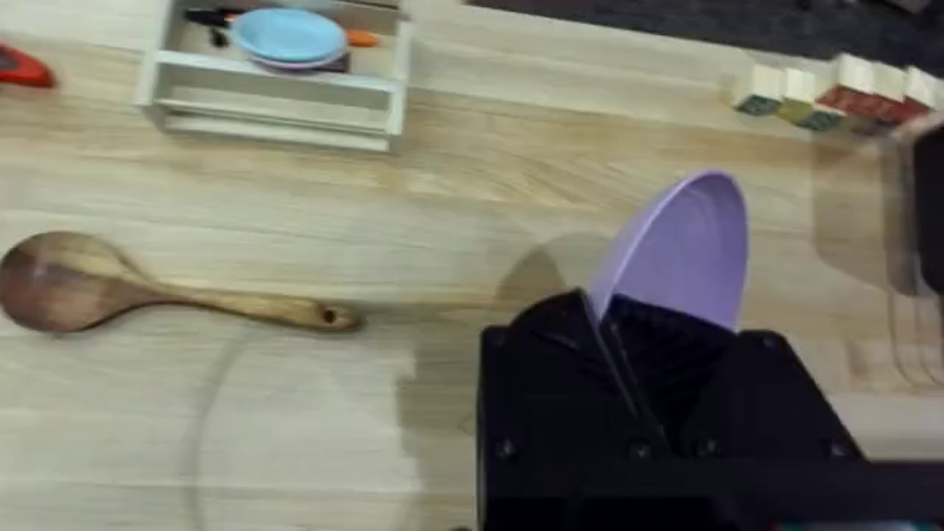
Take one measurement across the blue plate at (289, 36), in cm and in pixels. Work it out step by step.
Real size ~ 8.1 cm
Opposite edges: (233, 35), (345, 35)
Size in the image = 345 - 233 = 112 px
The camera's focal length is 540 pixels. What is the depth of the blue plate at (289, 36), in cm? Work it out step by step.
Distance = focal length * real size / size in the image = 540 * 8.1 / 112 = 39.1 cm
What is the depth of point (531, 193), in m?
0.452
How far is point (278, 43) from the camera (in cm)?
39.9
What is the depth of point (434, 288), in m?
0.423
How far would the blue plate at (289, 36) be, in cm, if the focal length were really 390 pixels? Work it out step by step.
Distance = focal length * real size / size in the image = 390 * 8.1 / 112 = 28.2 cm
